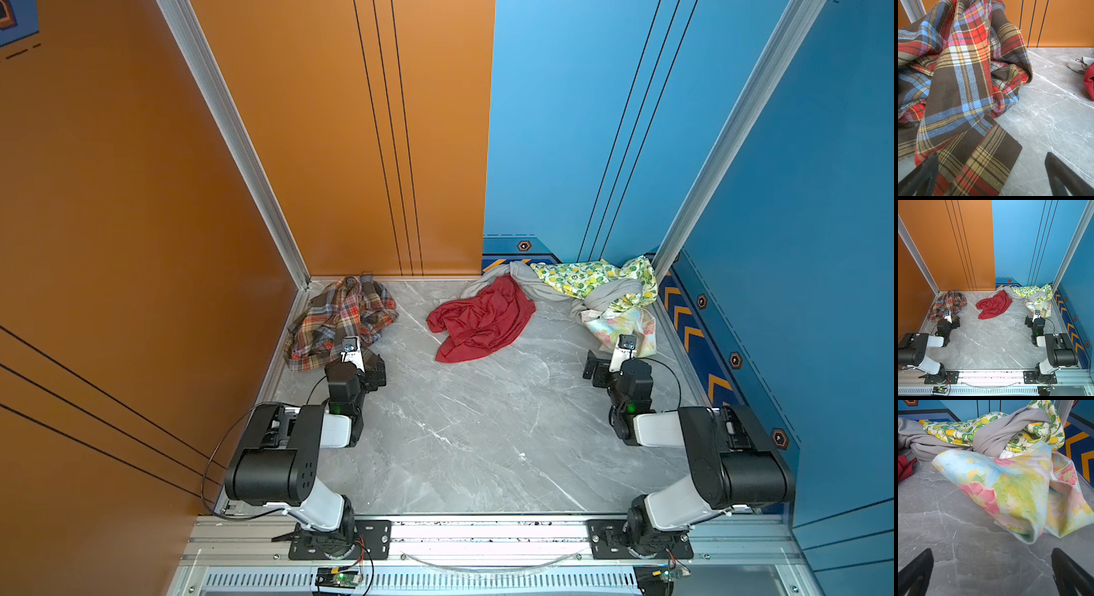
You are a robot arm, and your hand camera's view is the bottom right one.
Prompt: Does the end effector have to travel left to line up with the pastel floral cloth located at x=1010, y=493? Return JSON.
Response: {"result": false}

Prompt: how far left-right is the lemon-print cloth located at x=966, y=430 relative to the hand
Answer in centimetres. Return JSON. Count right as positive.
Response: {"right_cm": -5.9}

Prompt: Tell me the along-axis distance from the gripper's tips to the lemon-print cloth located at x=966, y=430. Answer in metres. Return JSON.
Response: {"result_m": 0.251}

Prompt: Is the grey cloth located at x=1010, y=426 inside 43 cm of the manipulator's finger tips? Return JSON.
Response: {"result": true}

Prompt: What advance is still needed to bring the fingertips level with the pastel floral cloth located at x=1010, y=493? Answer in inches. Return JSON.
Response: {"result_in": 1.3}

